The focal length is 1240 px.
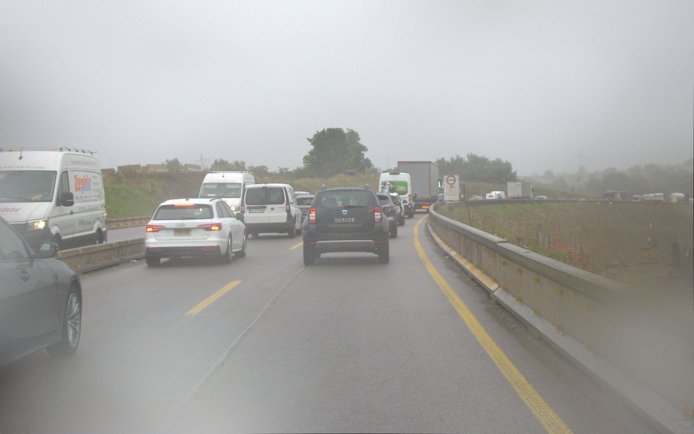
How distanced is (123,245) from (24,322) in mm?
19138

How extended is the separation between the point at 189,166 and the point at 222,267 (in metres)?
2.16

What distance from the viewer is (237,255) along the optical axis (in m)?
25.9

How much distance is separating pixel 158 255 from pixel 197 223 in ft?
3.34

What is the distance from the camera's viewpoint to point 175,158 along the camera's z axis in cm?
2507

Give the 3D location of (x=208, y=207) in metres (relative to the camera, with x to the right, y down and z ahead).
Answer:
(-2.78, -0.10, 25.29)

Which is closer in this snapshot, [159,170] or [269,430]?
[269,430]

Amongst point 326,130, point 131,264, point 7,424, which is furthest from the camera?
point 131,264

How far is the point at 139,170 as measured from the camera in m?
25.1

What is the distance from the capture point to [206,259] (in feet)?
82.6

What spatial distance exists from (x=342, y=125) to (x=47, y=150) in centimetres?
728

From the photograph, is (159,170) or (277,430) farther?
(159,170)

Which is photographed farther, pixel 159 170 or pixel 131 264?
pixel 131 264

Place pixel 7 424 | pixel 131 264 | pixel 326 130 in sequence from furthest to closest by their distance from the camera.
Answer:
pixel 131 264
pixel 326 130
pixel 7 424

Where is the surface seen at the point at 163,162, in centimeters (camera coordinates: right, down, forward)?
(-365, -100, 2502)

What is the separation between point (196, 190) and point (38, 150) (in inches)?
189

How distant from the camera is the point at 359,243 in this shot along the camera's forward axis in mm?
24995

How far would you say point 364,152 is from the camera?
1223 inches

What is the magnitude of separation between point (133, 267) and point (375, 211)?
198 inches

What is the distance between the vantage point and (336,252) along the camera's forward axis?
25.3m

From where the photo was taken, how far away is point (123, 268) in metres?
25.1

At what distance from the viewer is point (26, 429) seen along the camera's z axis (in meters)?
7.96

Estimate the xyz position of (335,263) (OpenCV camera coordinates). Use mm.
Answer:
(-191, 1014, 25134)
